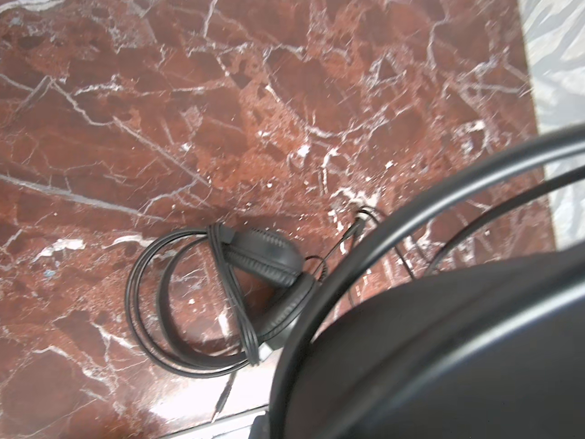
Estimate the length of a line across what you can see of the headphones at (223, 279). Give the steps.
True span ~ 20.4 cm
Opposite edges: (168, 370), (255, 228)
Span in pixels = sqrt((255 - 168)**2 + (370 - 228)**2) = 167 px
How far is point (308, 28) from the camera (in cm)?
48.8
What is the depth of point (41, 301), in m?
0.35
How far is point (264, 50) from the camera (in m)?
0.46
